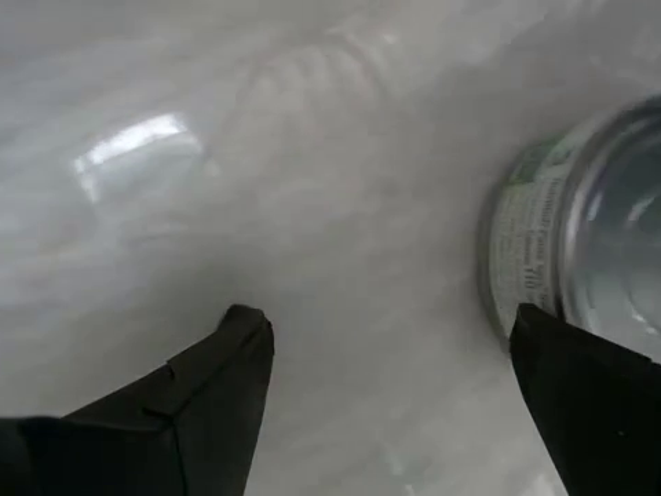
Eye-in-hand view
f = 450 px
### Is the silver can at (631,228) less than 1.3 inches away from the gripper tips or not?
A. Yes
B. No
B. No

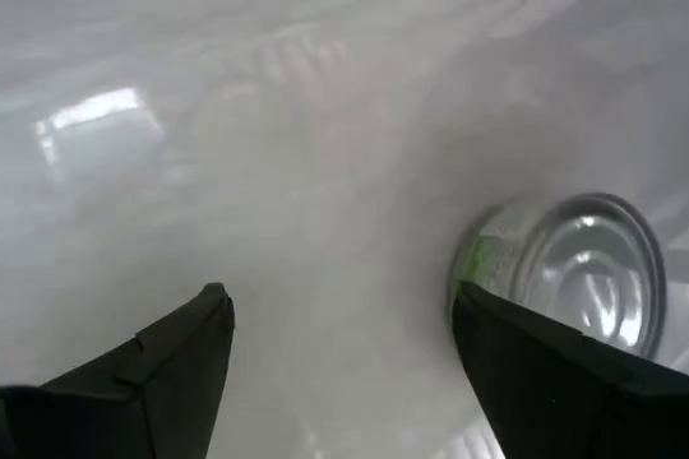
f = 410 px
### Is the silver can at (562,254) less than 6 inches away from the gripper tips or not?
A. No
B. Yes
B. Yes

